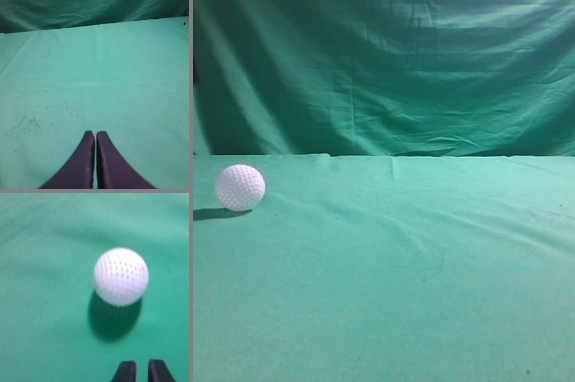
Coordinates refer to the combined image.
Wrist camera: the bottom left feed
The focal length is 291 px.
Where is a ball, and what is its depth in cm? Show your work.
Pixel: (120, 276)
Edges: (121, 247), (121, 306)
Span in pixels = 306 - 247 = 59 px
Real span ≈ 4.0 cm
Distance from the camera = focal length · real span / span in pixels = 291 · 4.0 / 59 = 19.7 cm
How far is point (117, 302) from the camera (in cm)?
20.0
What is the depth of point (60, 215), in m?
0.236
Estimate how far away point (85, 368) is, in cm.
22.7
